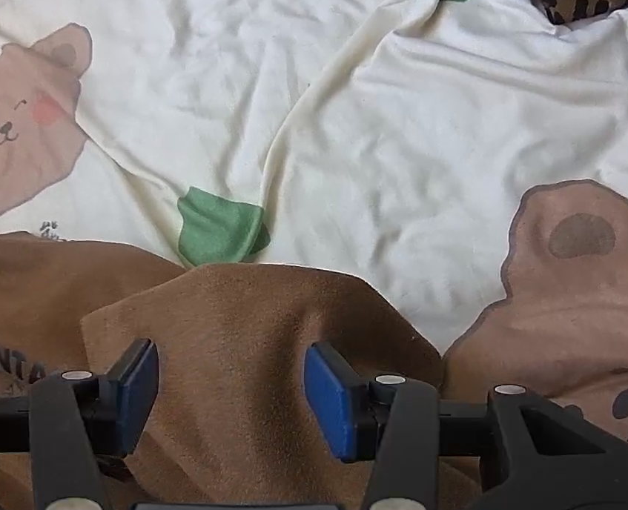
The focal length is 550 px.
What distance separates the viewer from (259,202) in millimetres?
300

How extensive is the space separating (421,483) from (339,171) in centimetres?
23.6

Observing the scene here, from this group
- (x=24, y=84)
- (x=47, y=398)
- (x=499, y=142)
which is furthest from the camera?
(x=24, y=84)

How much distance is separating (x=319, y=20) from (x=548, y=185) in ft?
0.589

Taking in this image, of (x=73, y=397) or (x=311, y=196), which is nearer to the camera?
(x=73, y=397)

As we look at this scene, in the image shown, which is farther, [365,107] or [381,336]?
[365,107]

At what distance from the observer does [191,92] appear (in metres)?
0.344

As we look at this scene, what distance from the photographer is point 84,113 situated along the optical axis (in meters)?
0.370

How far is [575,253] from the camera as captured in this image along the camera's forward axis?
24.3 cm

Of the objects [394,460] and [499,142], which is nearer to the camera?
[394,460]

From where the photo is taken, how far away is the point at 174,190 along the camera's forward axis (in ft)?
1.055

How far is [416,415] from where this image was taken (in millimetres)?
85

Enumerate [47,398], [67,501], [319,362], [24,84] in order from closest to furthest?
1. [67,501]
2. [47,398]
3. [319,362]
4. [24,84]

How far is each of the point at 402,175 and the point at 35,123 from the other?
0.963 ft

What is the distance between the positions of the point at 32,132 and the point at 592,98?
0.394m

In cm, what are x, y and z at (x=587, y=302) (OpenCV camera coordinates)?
(12.9, 2.3, 23.4)

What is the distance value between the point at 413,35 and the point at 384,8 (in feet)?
0.093

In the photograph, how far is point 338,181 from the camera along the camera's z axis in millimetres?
288

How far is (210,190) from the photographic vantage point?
0.314 m

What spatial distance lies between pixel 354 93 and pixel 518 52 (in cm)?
9.9

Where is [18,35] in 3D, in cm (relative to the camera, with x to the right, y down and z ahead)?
(-28.0, -21.1, 43.9)

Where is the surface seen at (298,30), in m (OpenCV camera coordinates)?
(-0.008, -0.145, 0.335)

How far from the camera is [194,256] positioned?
0.304 m
